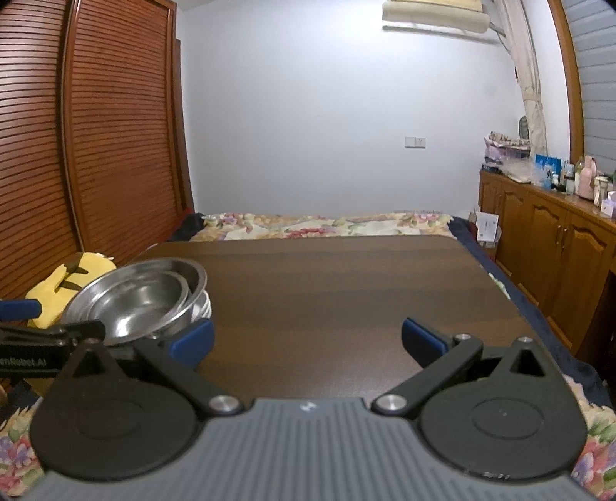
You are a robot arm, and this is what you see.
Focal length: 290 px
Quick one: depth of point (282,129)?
Approximately 6.8 feet.
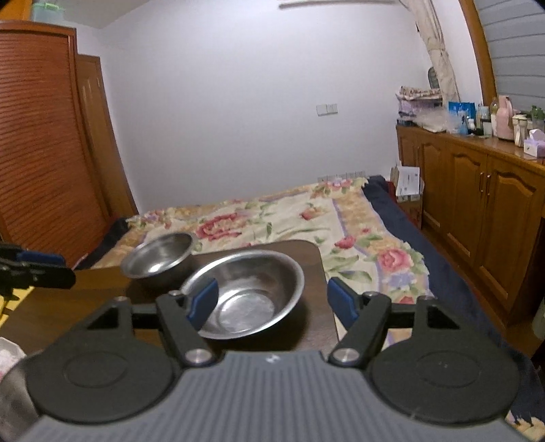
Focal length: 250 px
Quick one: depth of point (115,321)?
Approximately 0.2 feet.
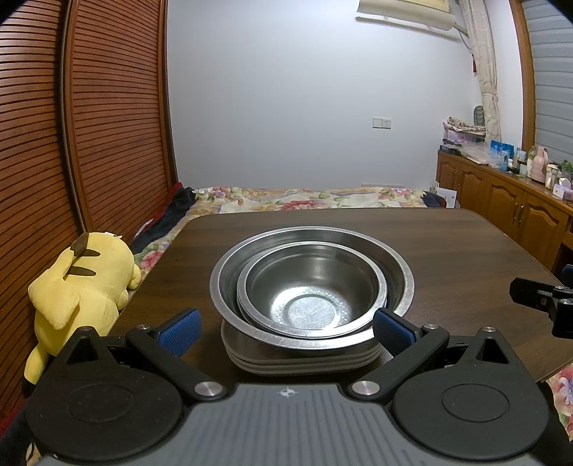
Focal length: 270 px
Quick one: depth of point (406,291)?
Approximately 0.6 feet.
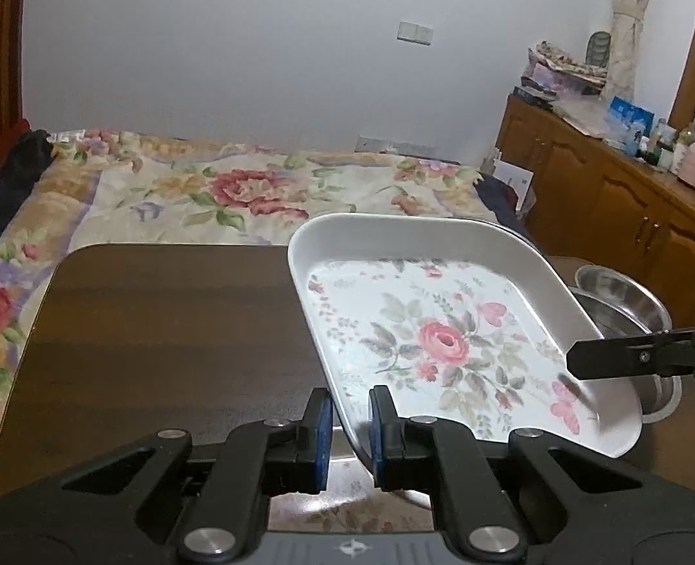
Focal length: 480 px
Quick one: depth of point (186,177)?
Approximately 4.0 feet.
